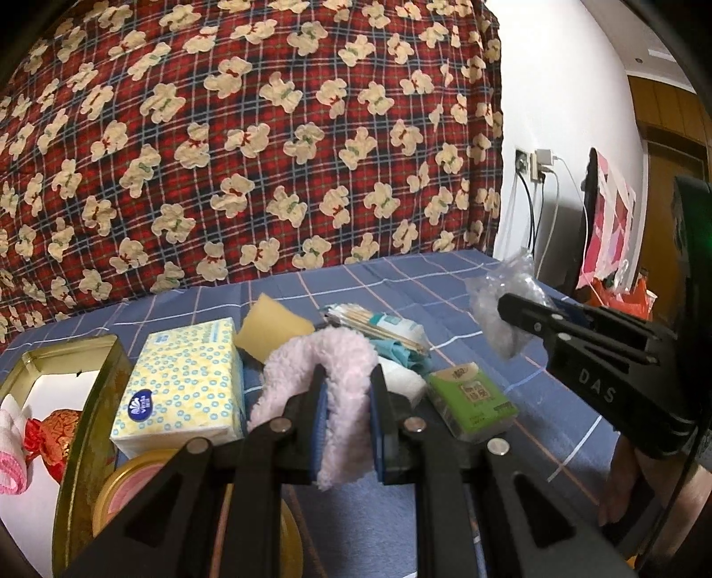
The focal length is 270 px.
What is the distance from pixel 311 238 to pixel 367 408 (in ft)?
1.400

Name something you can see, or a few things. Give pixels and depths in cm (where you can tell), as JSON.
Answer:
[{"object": "round tin lid", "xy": [129, 484]}, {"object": "yellow-dotted tissue box", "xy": [182, 378], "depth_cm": 15.6}, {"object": "fluffy pale pink cloth", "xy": [327, 355], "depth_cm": 11.3}, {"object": "gold tin", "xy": [85, 420]}]

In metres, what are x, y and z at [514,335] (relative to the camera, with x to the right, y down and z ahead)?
(0.107, 0.020, 0.151)

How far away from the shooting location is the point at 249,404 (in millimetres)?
206

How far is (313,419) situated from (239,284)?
0.409 meters

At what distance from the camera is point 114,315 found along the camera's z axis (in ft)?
1.093

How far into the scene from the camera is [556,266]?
72.4cm

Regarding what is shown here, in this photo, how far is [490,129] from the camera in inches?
18.54

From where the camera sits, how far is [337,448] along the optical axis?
93 millimetres

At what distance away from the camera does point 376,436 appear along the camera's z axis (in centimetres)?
7.7

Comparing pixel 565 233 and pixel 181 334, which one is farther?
pixel 565 233

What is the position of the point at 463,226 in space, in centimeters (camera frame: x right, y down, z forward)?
(28.0, -18.9, 60.3)

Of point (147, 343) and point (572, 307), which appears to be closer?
point (572, 307)

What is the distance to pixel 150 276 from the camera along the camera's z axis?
379mm

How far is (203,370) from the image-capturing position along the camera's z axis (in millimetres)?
166

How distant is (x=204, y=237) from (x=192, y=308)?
123mm

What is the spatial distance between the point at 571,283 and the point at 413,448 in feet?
3.025

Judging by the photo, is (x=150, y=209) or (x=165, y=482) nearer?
(x=165, y=482)
